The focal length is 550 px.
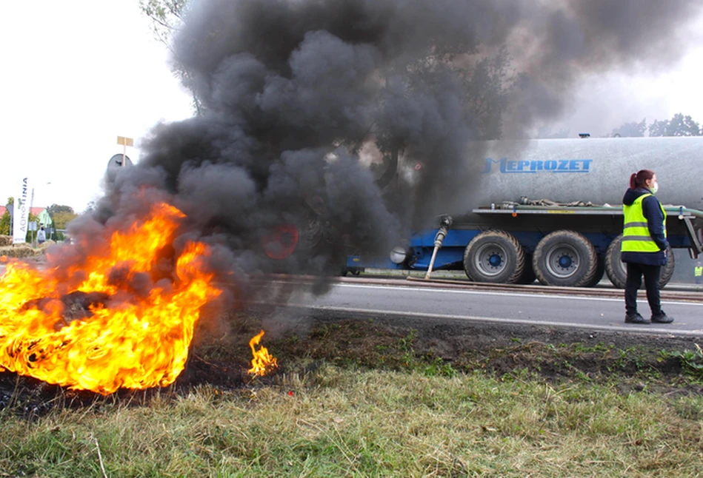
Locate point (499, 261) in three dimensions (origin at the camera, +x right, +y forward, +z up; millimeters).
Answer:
(3161, 11750, -482)

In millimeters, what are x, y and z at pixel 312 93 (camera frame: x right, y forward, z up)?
(-347, 4867, 1287)

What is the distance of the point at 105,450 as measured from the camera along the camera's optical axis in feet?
7.95

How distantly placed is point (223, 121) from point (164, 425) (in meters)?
2.80

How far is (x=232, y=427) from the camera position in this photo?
8.93ft

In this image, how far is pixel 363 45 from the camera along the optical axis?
5.17 metres

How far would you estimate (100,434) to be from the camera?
8.45 feet

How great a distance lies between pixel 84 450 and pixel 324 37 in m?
3.89

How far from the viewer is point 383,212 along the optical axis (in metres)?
4.91

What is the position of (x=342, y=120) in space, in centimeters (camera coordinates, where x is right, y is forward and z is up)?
(-8, 508, 109)

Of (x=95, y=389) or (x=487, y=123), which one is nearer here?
(x=95, y=389)

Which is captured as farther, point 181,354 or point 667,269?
point 667,269

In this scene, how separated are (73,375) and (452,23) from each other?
4.41 meters

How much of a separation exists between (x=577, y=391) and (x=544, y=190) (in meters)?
8.52

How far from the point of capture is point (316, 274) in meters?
4.96

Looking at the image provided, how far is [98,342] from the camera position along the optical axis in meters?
3.17

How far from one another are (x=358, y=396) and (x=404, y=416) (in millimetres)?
428

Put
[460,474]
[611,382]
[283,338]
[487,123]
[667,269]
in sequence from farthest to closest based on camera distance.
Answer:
[667,269], [487,123], [283,338], [611,382], [460,474]

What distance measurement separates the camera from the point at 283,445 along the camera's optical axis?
101 inches

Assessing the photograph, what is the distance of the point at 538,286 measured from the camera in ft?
34.2

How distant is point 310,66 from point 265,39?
28.6 inches

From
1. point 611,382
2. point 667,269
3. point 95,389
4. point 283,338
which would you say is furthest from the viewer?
point 667,269

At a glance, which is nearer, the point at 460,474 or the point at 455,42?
the point at 460,474
